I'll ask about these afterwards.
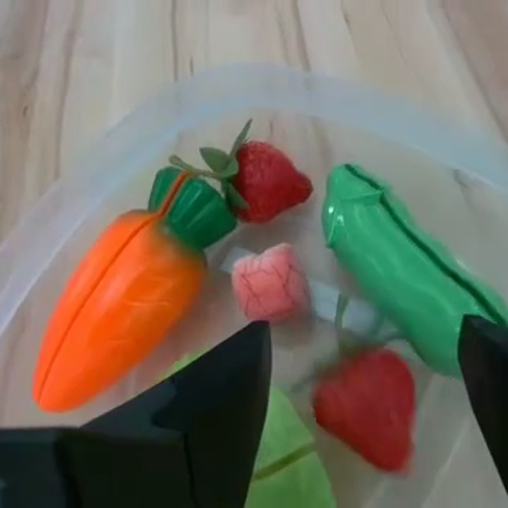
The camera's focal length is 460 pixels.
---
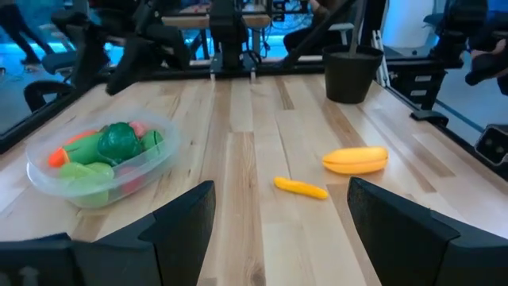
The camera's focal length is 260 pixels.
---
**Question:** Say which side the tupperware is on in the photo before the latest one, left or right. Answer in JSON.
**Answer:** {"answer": "right"}

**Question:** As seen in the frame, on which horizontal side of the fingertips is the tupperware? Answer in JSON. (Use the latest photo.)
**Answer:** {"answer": "left"}

